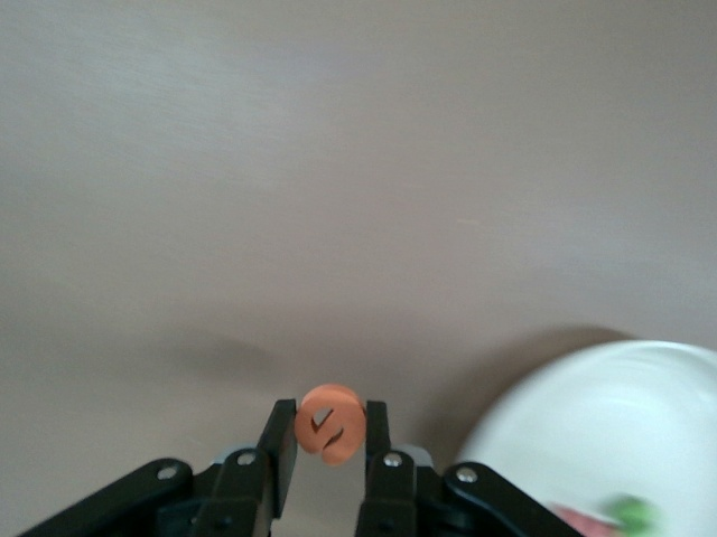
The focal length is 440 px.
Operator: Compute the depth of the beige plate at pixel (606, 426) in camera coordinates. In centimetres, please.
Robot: It's about 23.7 cm away.
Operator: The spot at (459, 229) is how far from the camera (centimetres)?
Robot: The camera is 21.9 cm from the spot at (459, 229).
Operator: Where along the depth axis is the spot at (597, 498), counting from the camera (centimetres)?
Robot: Roughly 24.2 cm.
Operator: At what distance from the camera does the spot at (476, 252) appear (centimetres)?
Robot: 22.2 cm, roughly.
